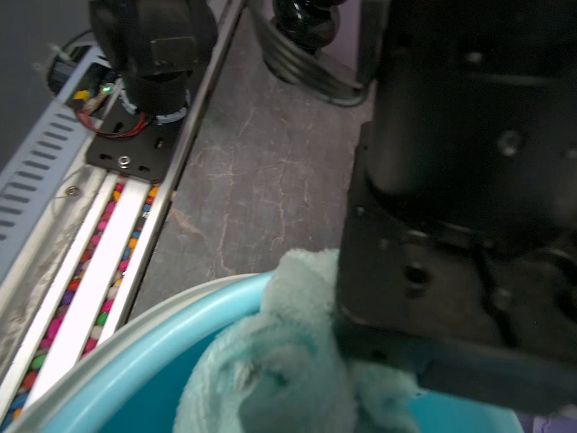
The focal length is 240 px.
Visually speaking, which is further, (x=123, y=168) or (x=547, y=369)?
(x=123, y=168)

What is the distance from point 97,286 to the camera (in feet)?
0.790

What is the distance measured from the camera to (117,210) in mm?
267

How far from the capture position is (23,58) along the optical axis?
0.919ft

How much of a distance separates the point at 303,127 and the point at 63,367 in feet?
1.217

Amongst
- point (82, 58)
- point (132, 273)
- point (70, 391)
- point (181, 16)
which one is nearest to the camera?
point (70, 391)

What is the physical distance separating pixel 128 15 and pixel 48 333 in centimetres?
24.5

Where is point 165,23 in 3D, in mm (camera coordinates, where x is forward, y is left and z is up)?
(195, 95, 141)

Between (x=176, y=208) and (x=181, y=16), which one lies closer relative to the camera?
(x=181, y=16)

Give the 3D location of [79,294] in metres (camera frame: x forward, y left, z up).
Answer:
(0.236, 0.186, -0.065)

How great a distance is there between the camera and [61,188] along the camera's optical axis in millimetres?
257

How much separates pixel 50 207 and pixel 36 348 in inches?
4.50

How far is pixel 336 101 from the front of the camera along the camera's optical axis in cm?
6.8

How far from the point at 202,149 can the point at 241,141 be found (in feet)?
0.176

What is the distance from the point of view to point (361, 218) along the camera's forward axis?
0.228ft

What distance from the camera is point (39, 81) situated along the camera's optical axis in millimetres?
280

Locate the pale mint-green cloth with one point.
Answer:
(279, 375)

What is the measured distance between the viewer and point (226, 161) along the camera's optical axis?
325 mm
